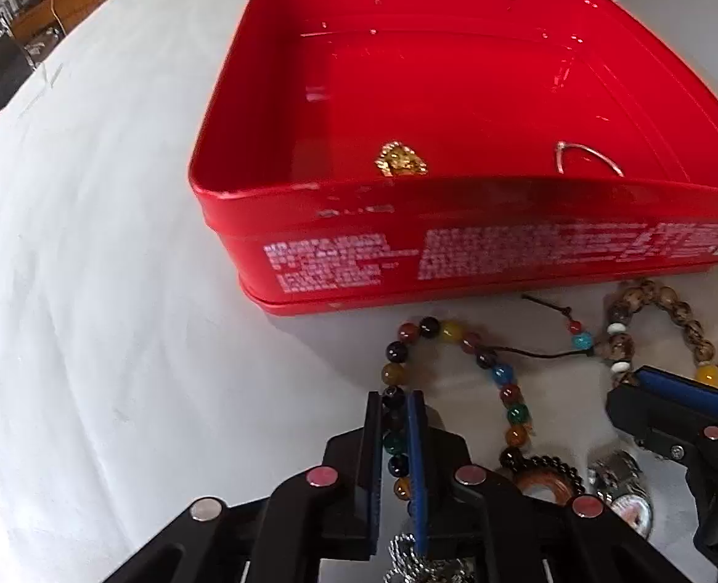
Query: Which one is more in the foreground, the surface at (518, 29) or the surface at (514, 319)?
1. the surface at (514, 319) 2. the surface at (518, 29)
Result: 1. the surface at (514, 319)
Query: How far away does the white-covered tabletop located at (85, 255) sit from the point where this was shot?
1. 41.4 cm 2. 24.9 cm 3. 15.0 cm 4. 9.1 cm
Result: 3. 15.0 cm
Query: camera to the surface at (646, 578) distance pls
1. 33.4 cm 2. 7.5 cm 3. 15.8 cm 4. 3.5 cm
Result: 4. 3.5 cm
Query: Give the depth of the surface at (231, 307) relative to the camera.
1. 7.5 cm 2. 24.9 cm 3. 13.7 cm
Result: 3. 13.7 cm
Query: As seen in the photo, which lies farther from the camera: the surface at (506, 151) or the surface at (698, 218)?
1. the surface at (506, 151) 2. the surface at (698, 218)
Result: 1. the surface at (506, 151)
